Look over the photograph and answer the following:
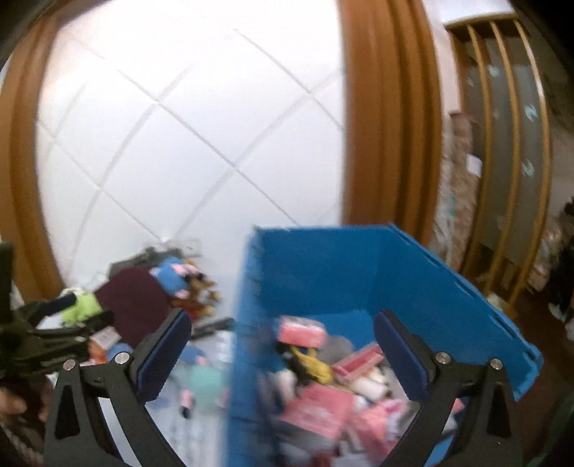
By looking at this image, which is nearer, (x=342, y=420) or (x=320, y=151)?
(x=342, y=420)

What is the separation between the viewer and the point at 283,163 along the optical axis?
0.80 m

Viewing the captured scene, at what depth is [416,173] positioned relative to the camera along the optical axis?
2.505ft

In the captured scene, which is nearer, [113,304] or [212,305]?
[113,304]

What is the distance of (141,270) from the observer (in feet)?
1.56

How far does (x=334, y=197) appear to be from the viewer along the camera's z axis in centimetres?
90.1

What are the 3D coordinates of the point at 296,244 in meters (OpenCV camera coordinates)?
(0.037, -0.003, 0.595)

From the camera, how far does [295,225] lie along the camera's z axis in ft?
3.00

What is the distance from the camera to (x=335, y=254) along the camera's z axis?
611mm

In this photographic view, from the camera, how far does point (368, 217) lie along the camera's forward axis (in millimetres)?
841

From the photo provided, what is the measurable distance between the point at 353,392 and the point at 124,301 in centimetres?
57.2

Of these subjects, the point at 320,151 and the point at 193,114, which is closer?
the point at 193,114

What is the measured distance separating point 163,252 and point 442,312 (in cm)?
83.3

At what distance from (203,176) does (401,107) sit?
31.73 inches

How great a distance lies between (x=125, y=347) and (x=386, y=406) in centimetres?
57.1

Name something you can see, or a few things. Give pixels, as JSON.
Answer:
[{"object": "yellow toy", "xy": [315, 363]}]

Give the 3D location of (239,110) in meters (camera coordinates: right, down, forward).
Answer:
(-0.157, -0.489, 0.685)

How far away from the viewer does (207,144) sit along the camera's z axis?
0.71 meters
